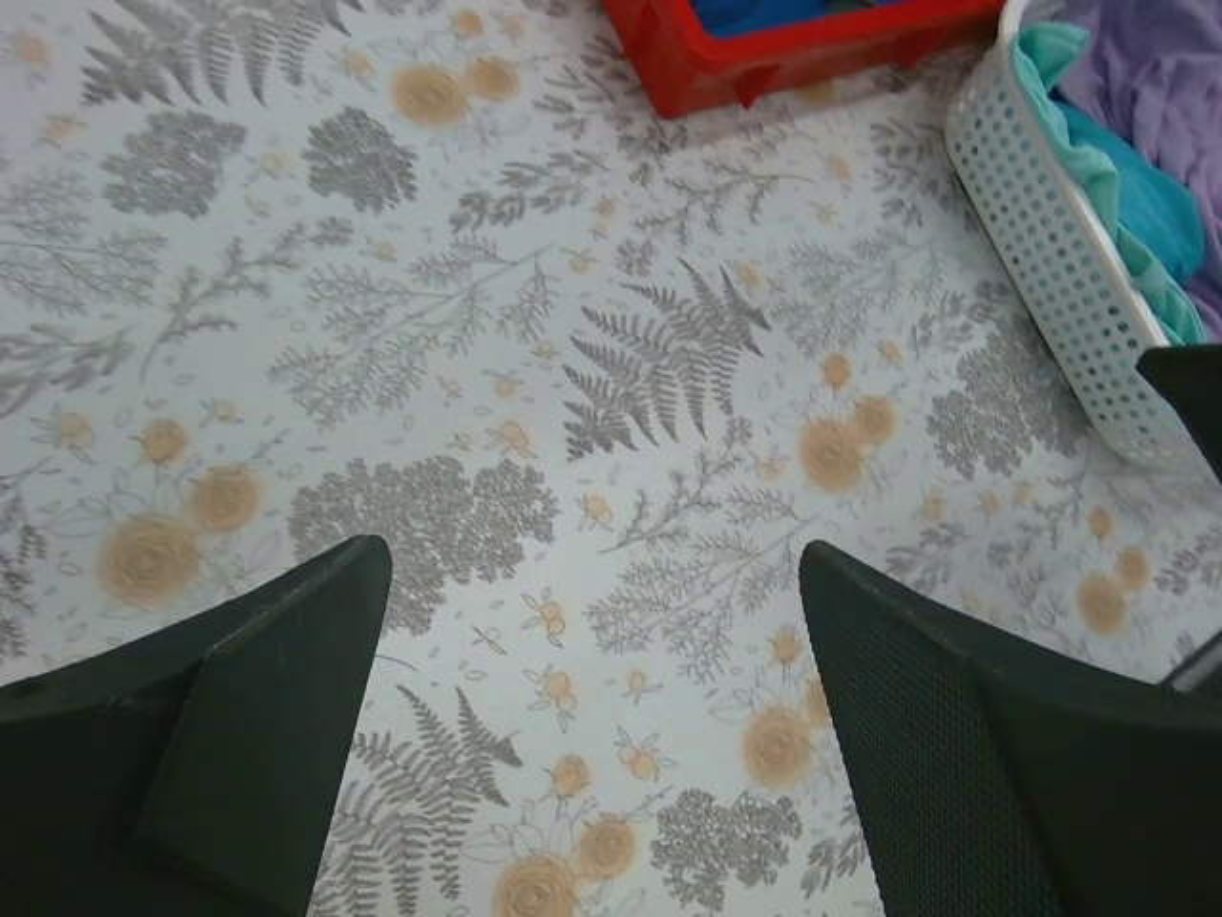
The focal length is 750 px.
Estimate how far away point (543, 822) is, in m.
0.359
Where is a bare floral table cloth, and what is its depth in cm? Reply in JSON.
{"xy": [384, 268], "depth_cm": 39.3}
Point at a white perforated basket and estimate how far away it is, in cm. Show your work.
Location: (1096, 323)
Edge pixels: (995, 46), (1123, 456)
Size in the image = sqrt((1123 - 995)^2 + (456 - 46)^2) = 430 px
Actual size: about 27.8 cm
Distance = focal length * actual size / size in the image = 750 * 27.8 / 430 = 48.5 cm
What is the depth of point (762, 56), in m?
0.401
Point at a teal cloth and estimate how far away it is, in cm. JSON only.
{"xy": [1051, 46], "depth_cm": 42.6}
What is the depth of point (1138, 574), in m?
0.506
